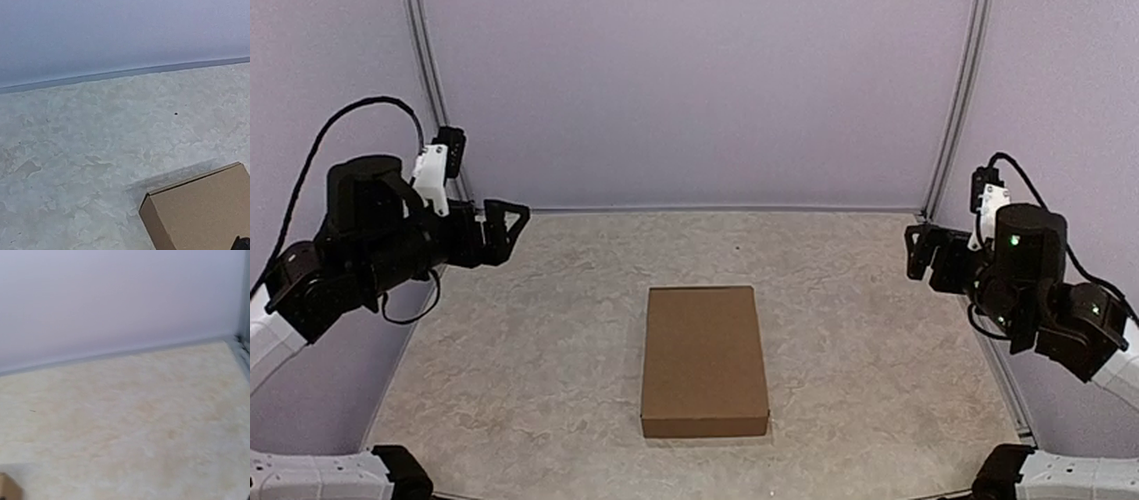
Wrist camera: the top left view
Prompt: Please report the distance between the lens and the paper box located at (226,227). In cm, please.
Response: 41

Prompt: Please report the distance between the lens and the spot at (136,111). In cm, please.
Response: 63

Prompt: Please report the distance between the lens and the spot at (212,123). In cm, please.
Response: 65

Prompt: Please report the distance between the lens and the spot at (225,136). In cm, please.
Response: 63

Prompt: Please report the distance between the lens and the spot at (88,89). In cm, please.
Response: 65

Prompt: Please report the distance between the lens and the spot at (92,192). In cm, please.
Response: 49

